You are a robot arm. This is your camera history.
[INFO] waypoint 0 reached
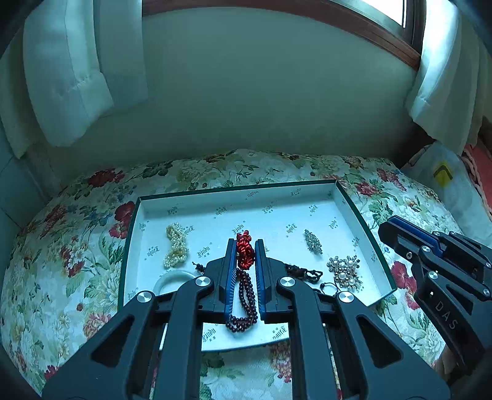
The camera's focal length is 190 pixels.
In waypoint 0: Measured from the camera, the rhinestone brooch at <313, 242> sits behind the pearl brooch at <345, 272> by 3.6 cm.
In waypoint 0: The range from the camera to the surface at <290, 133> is 47.8 cm.
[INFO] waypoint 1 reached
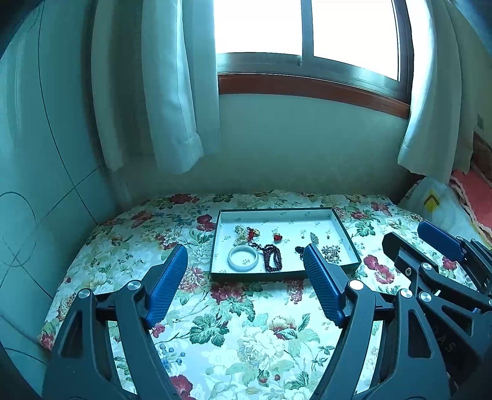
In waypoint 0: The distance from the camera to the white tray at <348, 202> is 27.6 cm.
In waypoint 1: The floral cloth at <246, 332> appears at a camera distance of 27.2 cm.
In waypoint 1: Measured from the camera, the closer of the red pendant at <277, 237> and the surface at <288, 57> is the red pendant at <277, 237>.
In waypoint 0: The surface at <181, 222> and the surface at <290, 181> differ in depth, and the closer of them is the surface at <181, 222>.
